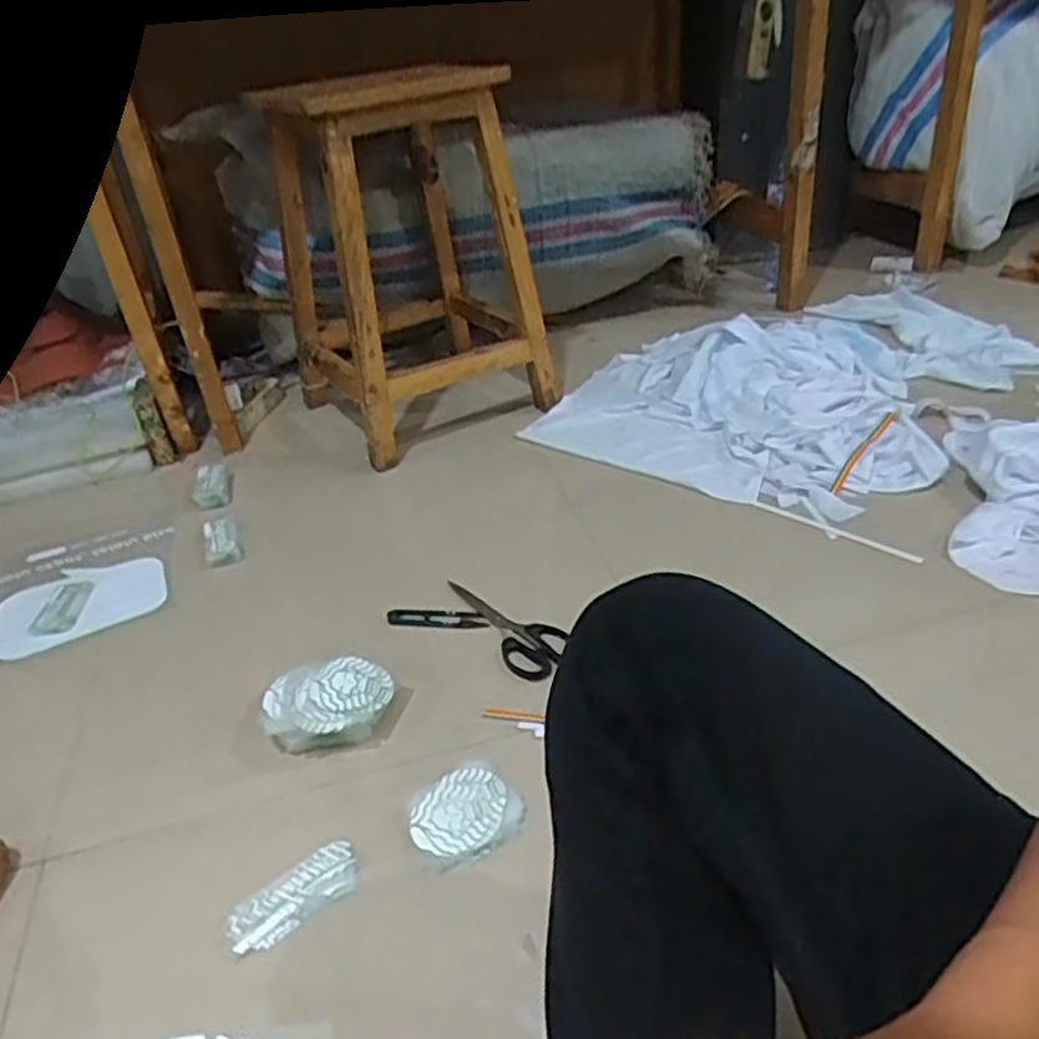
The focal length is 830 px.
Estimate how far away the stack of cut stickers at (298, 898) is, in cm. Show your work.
Edge pixels: (228, 944), (355, 856)
True size ≈ 12.6 cm
Size in the image = √((355 − 228)² + (944 − 856)²) = 155 px
Distance from the camera = focal length × true size ÷ size in the image = 830 × 12.6 ÷ 155 = 67.5 cm
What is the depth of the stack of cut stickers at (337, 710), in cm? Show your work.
Edge pixels: (260, 716), (396, 690)
True size ≈ 13.7 cm
Size in the image = √((396 − 260)² + (716 − 690)²) = 138 px
Distance from the camera = focal length × true size ÷ size in the image = 830 × 13.7 ÷ 138 = 82.4 cm
